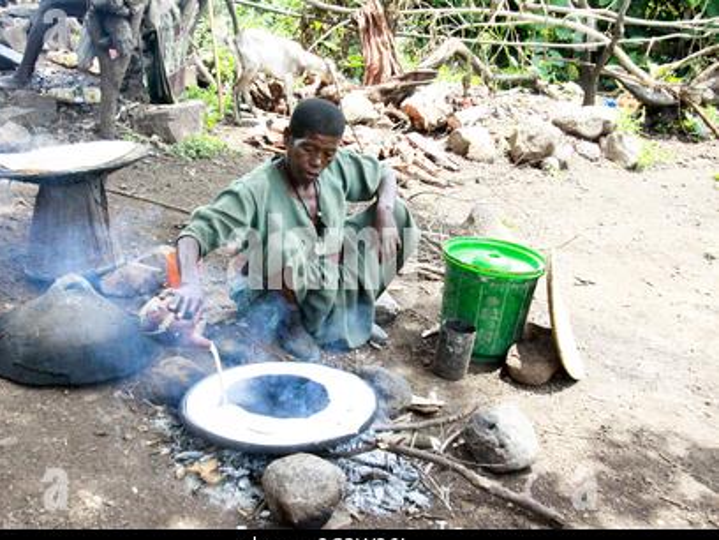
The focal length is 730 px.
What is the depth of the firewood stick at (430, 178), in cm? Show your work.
Endpoints: (407, 168), (446, 187)
Actual size ≈ 41.8 cm
Size in pixels = √((446 - 407)² + (187 - 168)²) = 43 px
Depth = focal length · actual size / size in pixels = 730 · 41.8 / 43 = 709.6 cm
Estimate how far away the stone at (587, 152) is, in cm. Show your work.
Endpoints: (574, 146), (601, 154)
Actual size ≈ 31.9 cm
Size in pixels = √((601 - 574)² + (154 - 146)²) = 28 px
Depth = focal length · actual size / size in pixels = 730 · 31.9 / 28 = 831.7 cm
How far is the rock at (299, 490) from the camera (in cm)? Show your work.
Endpoints: (261, 490), (346, 490)
Actual size ≈ 29.4 cm
Size in pixels = 346 - 261 = 85 px
Depth = focal length · actual size / size in pixels = 730 · 29.4 / 85 = 252.5 cm
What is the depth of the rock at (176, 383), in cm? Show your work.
Endpoints: (152, 402), (196, 359)
Actual size ≈ 26.7 cm
Size in pixels = √((196 - 152)² + (402 - 359)²) = 62 px
Depth = focal length · actual size / size in pixels = 730 · 26.7 / 62 = 314.4 cm
